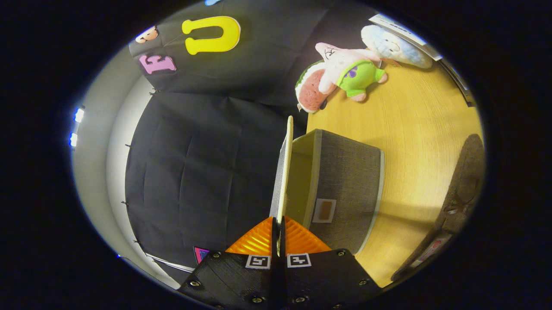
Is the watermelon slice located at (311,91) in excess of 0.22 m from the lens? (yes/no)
yes

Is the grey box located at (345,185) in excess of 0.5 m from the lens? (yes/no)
no

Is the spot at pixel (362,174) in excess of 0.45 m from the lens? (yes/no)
no

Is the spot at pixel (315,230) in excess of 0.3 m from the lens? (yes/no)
no

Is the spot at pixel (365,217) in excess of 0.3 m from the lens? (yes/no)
no

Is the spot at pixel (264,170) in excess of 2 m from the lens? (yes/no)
no

